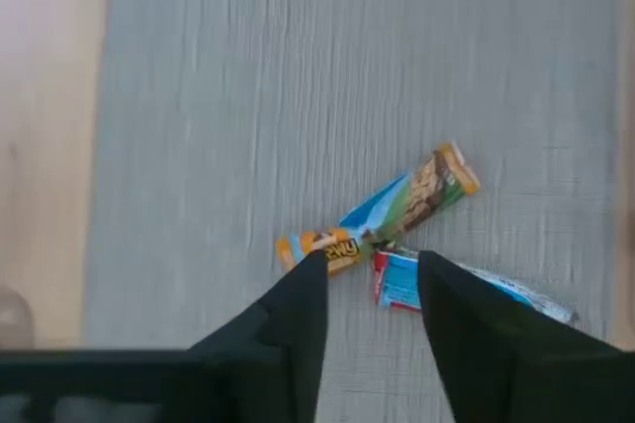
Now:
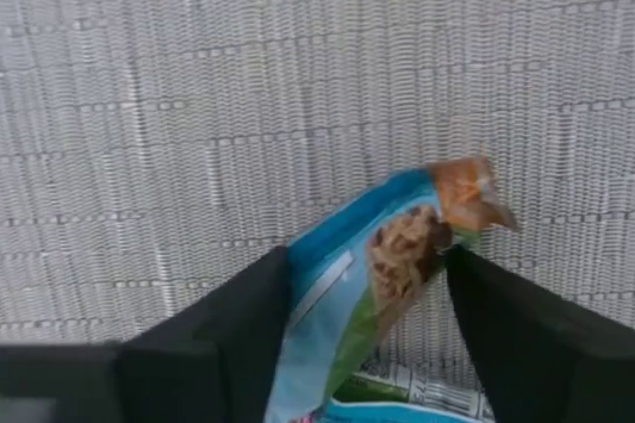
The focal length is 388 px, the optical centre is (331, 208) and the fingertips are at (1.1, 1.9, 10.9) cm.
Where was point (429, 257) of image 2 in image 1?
[434, 197]
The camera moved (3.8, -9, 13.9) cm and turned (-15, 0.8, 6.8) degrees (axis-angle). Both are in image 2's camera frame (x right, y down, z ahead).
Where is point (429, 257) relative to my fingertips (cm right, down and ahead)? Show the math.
Same point in image 1: (434, 197)
Lens distortion: small
Without the rotation = (434, 197) rotated by (15, -0.8, -6.8) degrees = (425, 80)
Shift in y = 80 - 257 = -177 px
Pixels from centre = 80 - 208 = -128 px
Depth = (focal length * move down - pixels from centre * move ahead) / shift = (388 * (-9) - (-128) * 13.9) / (-177) = (-3492 - (-1779.2)) / (-177) = -1712.8 / (-177) = 9.7 cm
Right of the camera = (x - centre x) * depth / focal length = (429 - 331) * 9.7 / 388 = 2.4 cm
Down from the camera = (y - centre y) * depth / focal length = (257 - 208) * 9.7 / 388 = 1.2 cm
Offset = (right, down, depth) - fingertips = (2.4, 1.2, 9.7) - (1.1, 1.9, 10.9) = (1.3, -0.7, -1.2) cm
Between the fingers? maybe
